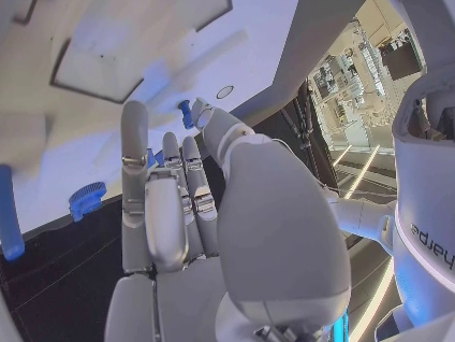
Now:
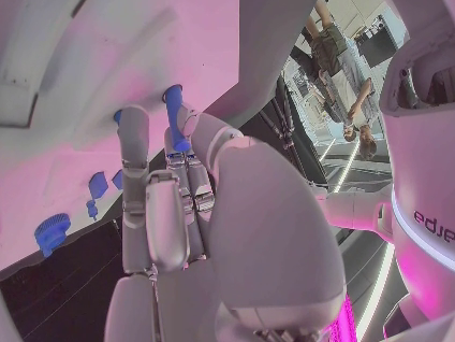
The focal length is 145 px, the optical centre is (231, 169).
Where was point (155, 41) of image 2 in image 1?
[225, 50]
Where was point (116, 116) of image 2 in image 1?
[179, 103]
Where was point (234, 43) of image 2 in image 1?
[277, 55]
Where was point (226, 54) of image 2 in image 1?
[269, 63]
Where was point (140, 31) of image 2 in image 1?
[218, 42]
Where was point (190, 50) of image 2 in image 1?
[246, 59]
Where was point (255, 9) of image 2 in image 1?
[299, 31]
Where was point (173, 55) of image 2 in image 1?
[233, 62]
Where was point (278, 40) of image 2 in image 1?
[310, 53]
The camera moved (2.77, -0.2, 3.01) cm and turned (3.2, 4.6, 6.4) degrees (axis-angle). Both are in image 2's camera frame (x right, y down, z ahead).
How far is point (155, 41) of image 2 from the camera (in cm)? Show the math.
Match in image 1: (225, 50)
Lens distortion: too large to triangulate
Depth by eye: about 7.0 cm
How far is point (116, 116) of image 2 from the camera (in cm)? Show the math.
Match in image 1: (179, 103)
Lens distortion: too large to triangulate
Depth by eye: about 8.8 cm
